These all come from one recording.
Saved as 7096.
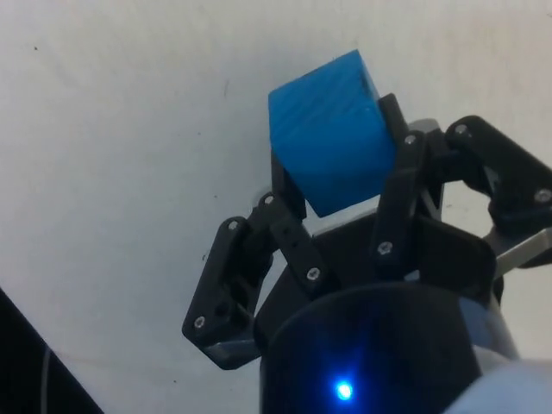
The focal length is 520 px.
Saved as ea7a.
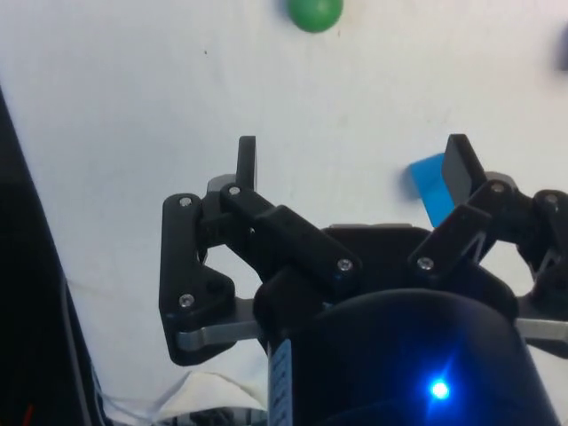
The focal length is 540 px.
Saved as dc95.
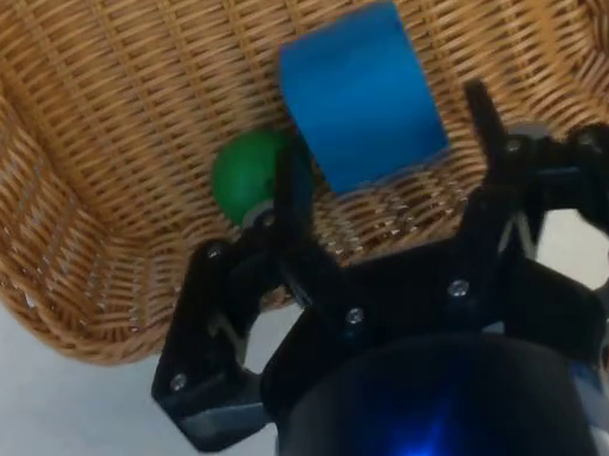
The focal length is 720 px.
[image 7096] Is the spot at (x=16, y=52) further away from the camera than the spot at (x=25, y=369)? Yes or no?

no

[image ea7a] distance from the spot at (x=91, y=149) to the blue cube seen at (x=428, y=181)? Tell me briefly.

Somewhere around 32.5 centimeters.

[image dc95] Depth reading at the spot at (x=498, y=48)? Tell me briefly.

30.6 centimeters from the camera.

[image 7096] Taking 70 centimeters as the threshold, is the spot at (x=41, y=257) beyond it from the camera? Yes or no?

no

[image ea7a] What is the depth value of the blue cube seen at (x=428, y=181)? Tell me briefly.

About 51.9 centimeters from the camera.

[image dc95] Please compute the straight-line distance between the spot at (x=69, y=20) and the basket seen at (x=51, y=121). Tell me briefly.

roughly 4.6 centimeters

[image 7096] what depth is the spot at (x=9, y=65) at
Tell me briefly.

39.1 centimeters.

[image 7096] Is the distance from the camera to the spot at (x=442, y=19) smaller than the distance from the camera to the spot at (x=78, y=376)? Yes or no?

yes

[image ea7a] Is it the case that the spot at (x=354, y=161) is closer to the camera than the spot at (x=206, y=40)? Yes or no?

no

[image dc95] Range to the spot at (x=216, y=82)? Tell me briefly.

Somewhere near 30.9 centimeters.

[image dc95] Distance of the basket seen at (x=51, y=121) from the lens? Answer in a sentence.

It's about 31.6 centimeters away.

